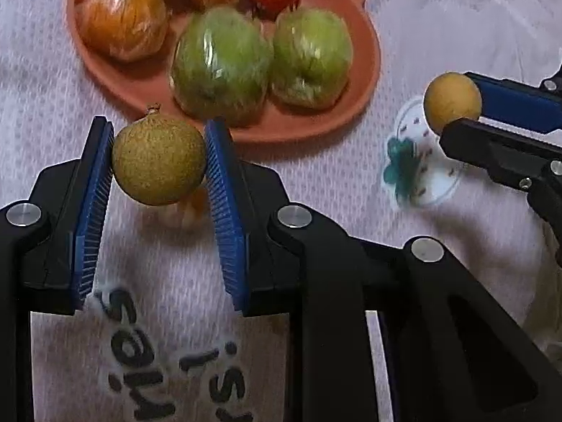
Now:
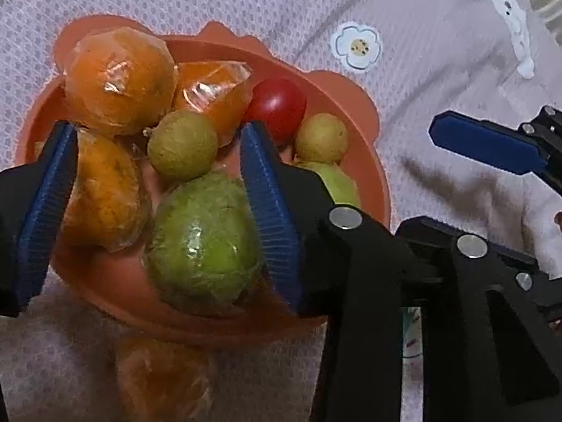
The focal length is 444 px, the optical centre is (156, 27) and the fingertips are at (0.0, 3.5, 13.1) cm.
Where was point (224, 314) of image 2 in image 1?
[242, 112]
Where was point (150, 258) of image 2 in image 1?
[175, 65]
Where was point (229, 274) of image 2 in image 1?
[240, 66]
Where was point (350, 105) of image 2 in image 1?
out of view
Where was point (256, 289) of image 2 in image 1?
[265, 90]
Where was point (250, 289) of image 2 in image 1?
[261, 86]
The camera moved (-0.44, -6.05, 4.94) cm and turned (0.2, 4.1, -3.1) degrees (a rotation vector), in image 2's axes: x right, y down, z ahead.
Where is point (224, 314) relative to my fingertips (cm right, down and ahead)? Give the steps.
In image 1: (242, 112)
Lens distortion: too large to triangulate
Depth: about 12.7 cm
Right of the camera: about 2.3 cm
Down from the camera: about 9.8 cm
From the fingertips = (right, down, depth) - fingertips = (2.3, 9.8, 12.7) - (0.0, 3.5, 13.1) = (2.3, 6.3, -0.4) cm
Would the fingertips close on that exact spot? no
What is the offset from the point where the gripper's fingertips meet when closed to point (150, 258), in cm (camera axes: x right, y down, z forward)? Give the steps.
In image 1: (175, 65)
Lens distortion: too large to triangulate
Depth: about 13.3 cm
Right of the camera: about -0.2 cm
Down from the camera: about 7.7 cm
From the fingertips = (right, down, depth) - fingertips = (-0.2, 7.7, 13.3) - (0.0, 3.5, 13.1) = (-0.2, 4.2, 0.2) cm
Would the fingertips close on that exact spot? no
